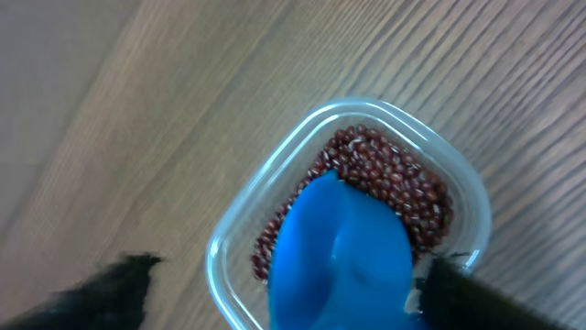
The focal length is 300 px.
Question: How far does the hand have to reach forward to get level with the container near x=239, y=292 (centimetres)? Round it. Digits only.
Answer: 7

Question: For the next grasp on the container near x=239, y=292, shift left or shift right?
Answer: left

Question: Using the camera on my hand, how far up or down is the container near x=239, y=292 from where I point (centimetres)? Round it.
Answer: down 9

